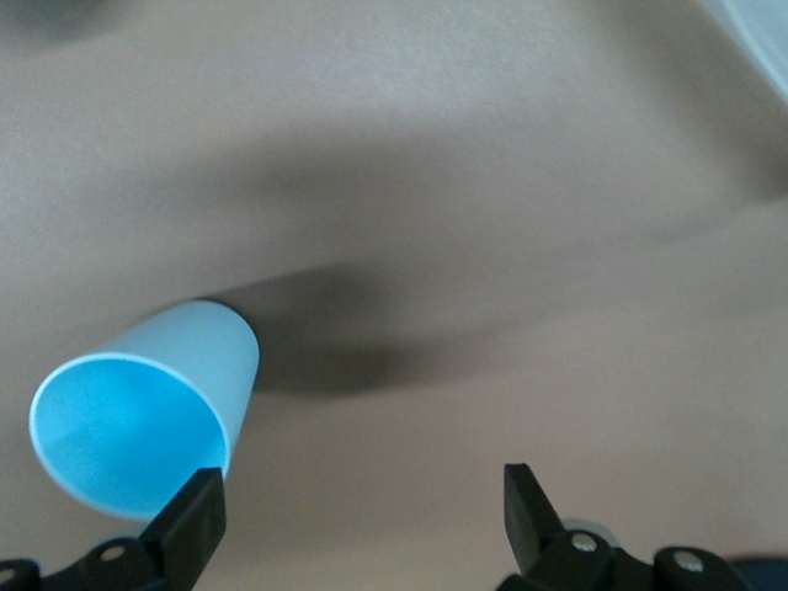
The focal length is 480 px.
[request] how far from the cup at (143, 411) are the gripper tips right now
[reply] approximately 14.2 cm
